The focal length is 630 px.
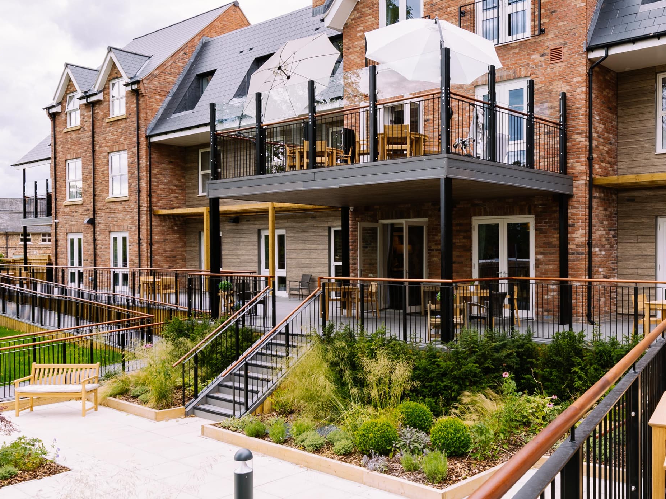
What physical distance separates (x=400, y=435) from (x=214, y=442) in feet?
9.69

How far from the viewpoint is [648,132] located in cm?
1356

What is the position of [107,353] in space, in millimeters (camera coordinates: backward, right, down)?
(-16681, -5623, 2631)

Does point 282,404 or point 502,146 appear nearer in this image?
point 282,404

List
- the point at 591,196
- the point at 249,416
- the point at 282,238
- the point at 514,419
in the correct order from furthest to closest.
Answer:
the point at 282,238
the point at 591,196
the point at 249,416
the point at 514,419

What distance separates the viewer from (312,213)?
19937 millimetres

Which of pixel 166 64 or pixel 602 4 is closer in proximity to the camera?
pixel 602 4

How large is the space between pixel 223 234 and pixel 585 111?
44.9 ft

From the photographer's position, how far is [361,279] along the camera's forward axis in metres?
11.1

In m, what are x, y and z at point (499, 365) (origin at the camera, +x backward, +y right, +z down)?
(-9.87, 2.67, 1.84)

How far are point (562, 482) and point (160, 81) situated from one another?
950 inches

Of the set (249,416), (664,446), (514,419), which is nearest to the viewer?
(664,446)

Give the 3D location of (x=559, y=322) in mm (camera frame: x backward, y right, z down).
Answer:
(-12165, 4506, 1441)

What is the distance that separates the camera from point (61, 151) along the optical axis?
89.5ft

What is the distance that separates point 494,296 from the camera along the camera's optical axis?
11266 mm

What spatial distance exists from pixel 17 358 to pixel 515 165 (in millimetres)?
11972

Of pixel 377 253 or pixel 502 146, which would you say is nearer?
pixel 502 146

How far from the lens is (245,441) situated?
9317 millimetres

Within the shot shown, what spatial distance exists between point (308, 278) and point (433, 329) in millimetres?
7706

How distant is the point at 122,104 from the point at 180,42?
11.5ft

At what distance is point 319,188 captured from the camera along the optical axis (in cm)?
1269

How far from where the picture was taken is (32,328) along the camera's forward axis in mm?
18818

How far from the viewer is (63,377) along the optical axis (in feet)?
41.5
